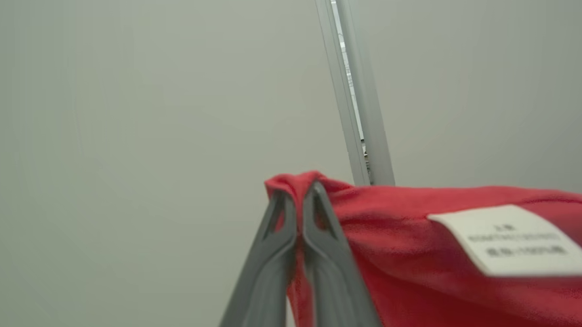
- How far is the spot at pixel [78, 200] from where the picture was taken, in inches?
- I'd estimate 19.5 in.
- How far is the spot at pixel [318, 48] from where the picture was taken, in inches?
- I'd estimate 22.5 in.
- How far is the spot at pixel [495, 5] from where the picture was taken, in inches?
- I'd estimate 23.3 in.
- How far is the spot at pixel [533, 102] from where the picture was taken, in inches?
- I'd estimate 23.8 in.
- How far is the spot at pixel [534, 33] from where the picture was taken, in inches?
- I'd estimate 23.6 in.
